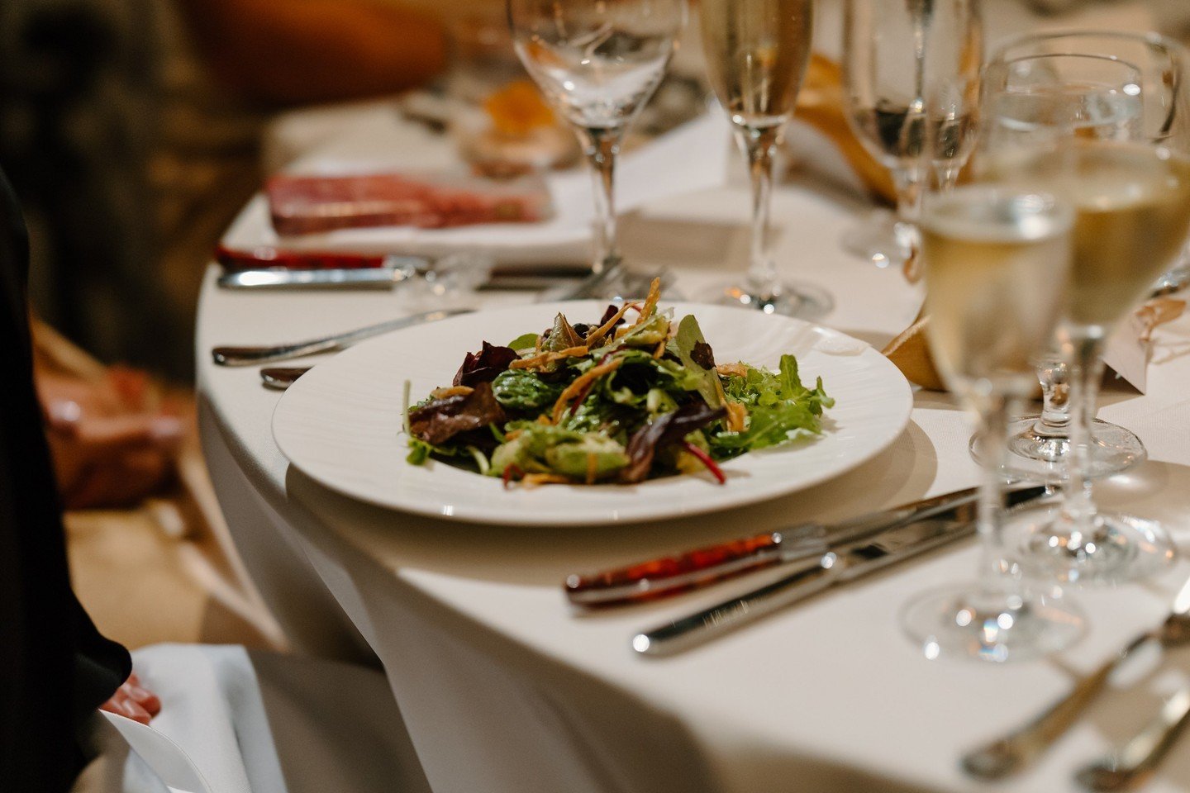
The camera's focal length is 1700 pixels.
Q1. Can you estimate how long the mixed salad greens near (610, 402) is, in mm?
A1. 192 mm

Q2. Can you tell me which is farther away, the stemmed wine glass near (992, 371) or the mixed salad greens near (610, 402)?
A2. the mixed salad greens

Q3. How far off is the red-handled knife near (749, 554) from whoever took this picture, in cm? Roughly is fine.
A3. 67 cm

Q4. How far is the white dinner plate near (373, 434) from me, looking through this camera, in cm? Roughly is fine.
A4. 77 cm

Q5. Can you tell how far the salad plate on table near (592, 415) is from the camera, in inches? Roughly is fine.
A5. 30 in

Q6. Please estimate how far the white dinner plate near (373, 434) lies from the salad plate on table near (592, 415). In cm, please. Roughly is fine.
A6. 10 cm

